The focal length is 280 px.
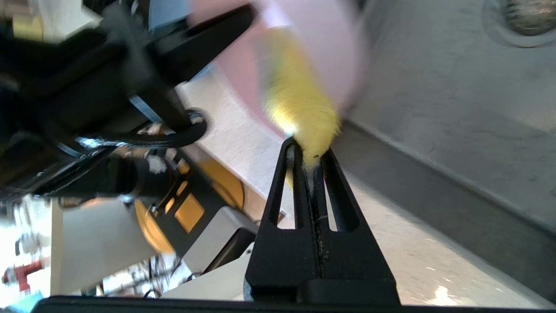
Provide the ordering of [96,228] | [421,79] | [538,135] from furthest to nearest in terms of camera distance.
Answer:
[96,228] > [421,79] > [538,135]

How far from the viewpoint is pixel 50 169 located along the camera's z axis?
0.622ft

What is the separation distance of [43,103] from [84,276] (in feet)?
5.01

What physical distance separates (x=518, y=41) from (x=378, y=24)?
0.21 m

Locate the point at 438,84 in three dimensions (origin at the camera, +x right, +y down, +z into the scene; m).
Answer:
(0.258, -0.117, 0.454)

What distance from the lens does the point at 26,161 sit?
0.18 meters

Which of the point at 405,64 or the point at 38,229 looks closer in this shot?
the point at 405,64

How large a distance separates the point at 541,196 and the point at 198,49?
489mm

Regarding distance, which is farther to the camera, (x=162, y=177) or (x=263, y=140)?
(x=162, y=177)

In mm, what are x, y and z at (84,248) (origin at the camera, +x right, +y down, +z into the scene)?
(-1001, 472, 1420)

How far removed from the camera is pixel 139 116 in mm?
191

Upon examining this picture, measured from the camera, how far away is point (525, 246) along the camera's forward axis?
33.2 cm

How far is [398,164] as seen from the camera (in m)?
0.44

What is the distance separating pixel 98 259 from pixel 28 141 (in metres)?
1.57

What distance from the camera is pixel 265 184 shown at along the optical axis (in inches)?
16.56

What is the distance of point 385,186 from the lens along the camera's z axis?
349 millimetres

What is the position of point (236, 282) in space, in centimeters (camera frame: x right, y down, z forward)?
(-5.4, 15.8, 34.8)

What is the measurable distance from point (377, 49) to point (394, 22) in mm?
50

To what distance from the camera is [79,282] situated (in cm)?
128.9

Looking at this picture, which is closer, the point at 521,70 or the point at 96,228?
the point at 521,70

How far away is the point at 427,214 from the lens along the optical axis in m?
0.32

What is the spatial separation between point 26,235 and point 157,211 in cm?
111.0

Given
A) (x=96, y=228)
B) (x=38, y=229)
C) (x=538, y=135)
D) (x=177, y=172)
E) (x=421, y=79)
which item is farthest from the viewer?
(x=96, y=228)
